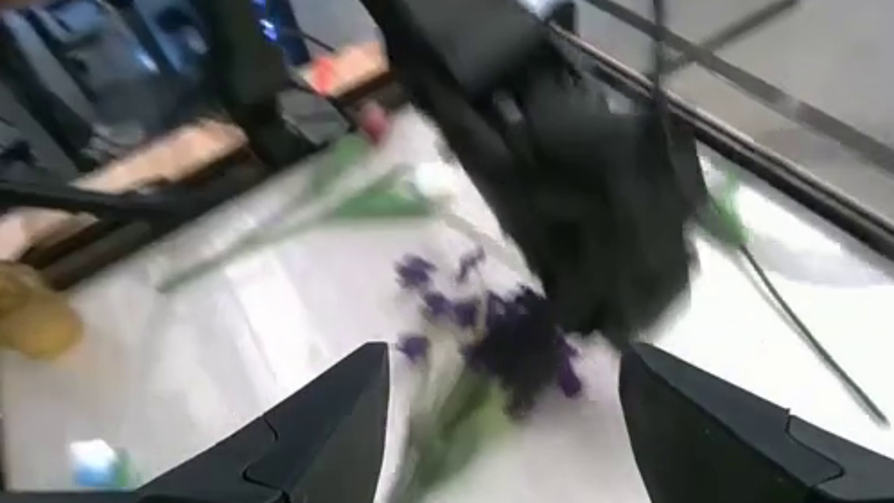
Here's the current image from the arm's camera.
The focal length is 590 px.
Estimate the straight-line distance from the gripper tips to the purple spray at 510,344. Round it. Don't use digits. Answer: thirty-eight centimetres
